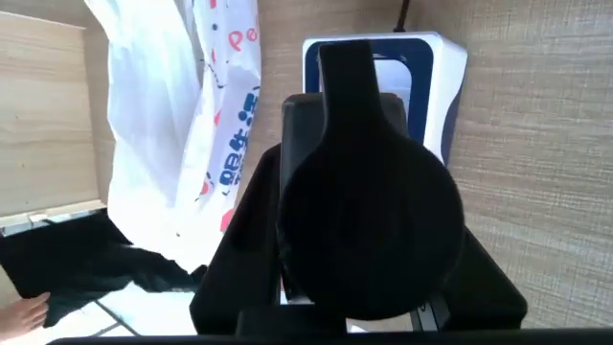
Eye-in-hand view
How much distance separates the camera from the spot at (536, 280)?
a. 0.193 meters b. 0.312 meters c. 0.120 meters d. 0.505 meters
a. 0.193 meters
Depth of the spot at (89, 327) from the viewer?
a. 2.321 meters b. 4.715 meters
a. 2.321 meters
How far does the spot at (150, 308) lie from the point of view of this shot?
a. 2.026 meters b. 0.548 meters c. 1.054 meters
a. 2.026 meters
